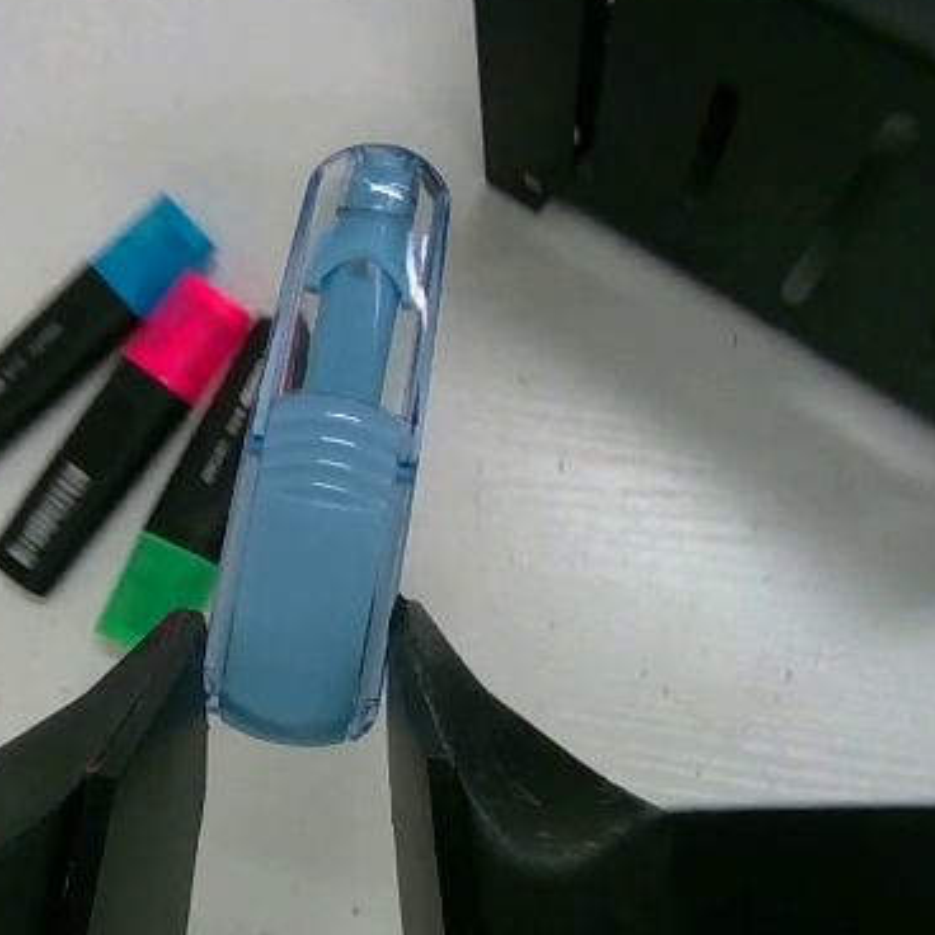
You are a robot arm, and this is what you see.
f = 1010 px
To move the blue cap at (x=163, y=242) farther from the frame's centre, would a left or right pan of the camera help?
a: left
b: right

b: right

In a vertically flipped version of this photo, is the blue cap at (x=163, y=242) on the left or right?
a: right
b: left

b: left

